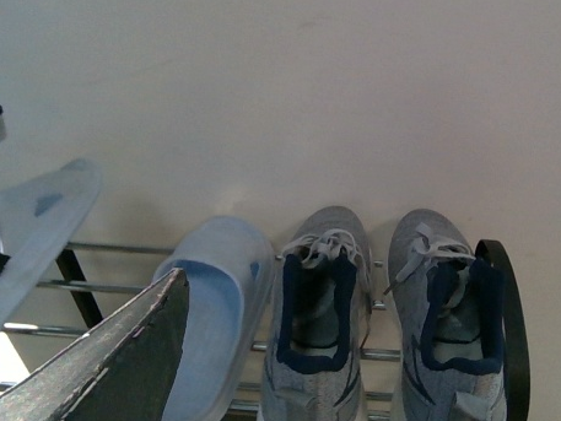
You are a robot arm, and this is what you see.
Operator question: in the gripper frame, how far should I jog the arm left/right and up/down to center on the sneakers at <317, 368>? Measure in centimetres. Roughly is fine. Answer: Go 3 centimetres left and 20 centimetres down.
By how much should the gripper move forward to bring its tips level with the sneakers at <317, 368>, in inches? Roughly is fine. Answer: 6 inches ahead.
